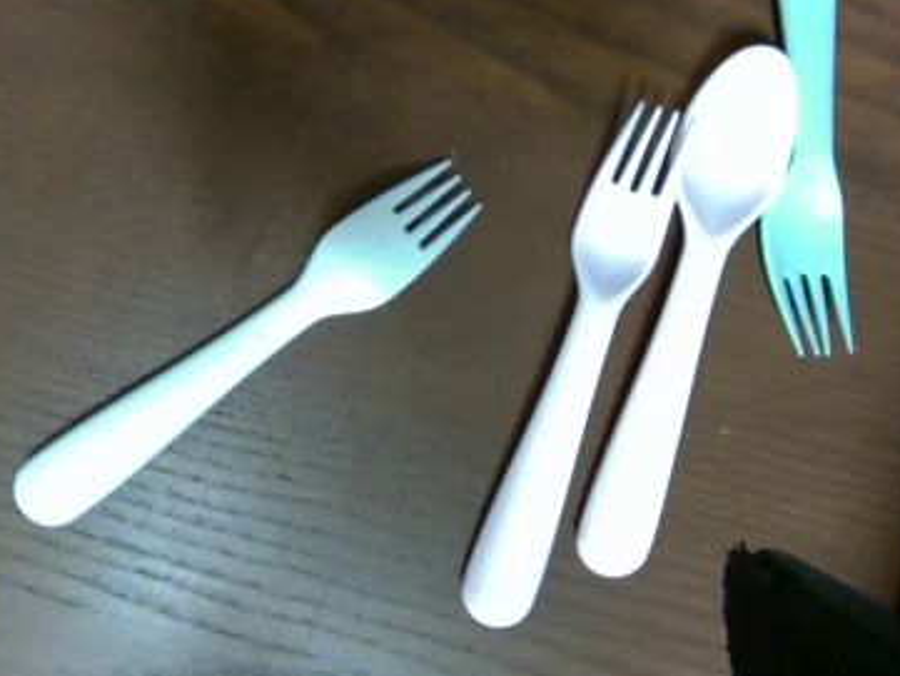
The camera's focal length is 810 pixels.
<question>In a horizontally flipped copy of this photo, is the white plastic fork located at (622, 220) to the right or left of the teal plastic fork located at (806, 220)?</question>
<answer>right</answer>
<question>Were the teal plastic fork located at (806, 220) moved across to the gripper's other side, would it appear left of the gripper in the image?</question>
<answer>yes</answer>
